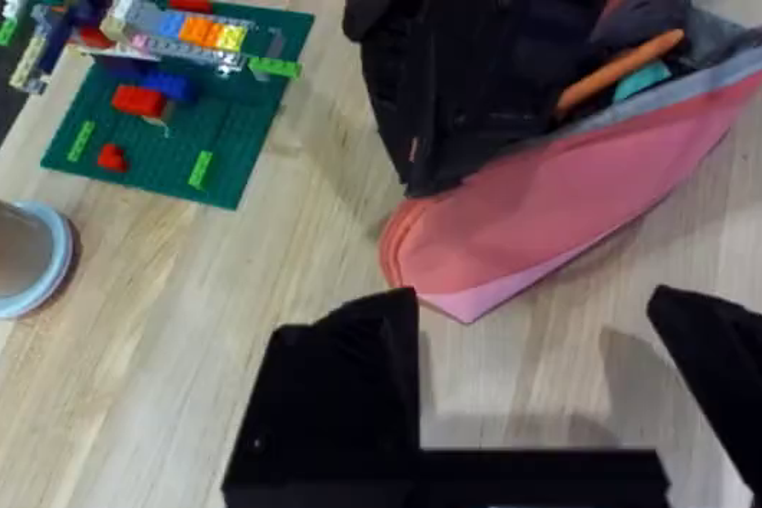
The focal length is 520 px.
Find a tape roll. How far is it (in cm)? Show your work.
Position in the image: (3, 251)
Endpoints: (6, 203), (6, 295)
Size in pixels = 295 - 203 = 92 px
Physical size ≈ 5.7 cm
Distance from the camera = focal length * physical size / size in pixels = 520 * 5.7 / 92 = 32.2 cm
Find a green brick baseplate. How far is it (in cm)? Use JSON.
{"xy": [177, 121], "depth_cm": 36.9}
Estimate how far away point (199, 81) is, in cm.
35.8
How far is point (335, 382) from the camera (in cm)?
13.9
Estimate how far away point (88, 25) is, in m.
0.322
